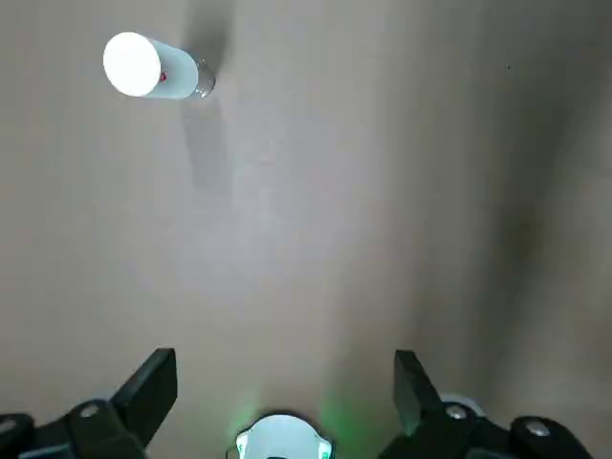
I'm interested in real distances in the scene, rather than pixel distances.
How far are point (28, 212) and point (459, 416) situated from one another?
727 mm

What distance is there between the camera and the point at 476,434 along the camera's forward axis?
9.0 centimetres

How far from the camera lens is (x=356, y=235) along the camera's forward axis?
23.43 inches

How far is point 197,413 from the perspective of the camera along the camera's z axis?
733mm

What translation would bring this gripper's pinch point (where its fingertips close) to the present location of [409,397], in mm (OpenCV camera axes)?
(41, 1, -38)

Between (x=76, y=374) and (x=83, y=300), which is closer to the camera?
(x=83, y=300)

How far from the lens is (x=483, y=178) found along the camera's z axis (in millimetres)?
555

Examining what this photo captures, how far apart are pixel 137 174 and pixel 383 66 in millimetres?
406

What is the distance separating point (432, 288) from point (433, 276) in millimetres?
21

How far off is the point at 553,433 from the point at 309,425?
71.1cm

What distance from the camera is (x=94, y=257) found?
633 millimetres

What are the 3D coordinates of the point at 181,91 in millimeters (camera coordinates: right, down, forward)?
(-151, -172, 442)

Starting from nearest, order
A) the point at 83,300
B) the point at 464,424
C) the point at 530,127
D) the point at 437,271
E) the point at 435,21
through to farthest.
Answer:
the point at 464,424 → the point at 435,21 → the point at 530,127 → the point at 437,271 → the point at 83,300

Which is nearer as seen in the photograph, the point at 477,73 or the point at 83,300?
the point at 477,73

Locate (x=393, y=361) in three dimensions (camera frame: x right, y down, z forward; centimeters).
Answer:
(15.5, 22.9, 66.7)

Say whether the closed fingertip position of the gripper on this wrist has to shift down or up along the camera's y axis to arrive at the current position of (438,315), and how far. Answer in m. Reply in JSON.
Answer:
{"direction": "down", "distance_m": 0.086}

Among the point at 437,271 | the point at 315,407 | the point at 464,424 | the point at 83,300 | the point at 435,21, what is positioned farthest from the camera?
the point at 315,407

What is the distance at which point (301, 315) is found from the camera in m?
0.65

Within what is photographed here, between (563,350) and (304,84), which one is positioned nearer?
(304,84)

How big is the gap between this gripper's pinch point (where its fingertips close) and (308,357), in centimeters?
54.6

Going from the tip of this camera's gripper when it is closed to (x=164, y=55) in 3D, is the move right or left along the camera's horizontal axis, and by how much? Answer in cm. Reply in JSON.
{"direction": "left", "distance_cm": 14.0}

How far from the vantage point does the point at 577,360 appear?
64.4 centimetres

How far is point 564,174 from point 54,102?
0.77 metres

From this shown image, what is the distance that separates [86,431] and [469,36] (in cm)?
58.3

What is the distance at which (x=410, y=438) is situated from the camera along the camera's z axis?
3.20 inches

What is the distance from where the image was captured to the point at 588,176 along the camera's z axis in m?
0.55

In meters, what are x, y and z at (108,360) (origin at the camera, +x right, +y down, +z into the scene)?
(-0.380, 0.241, 0.703)
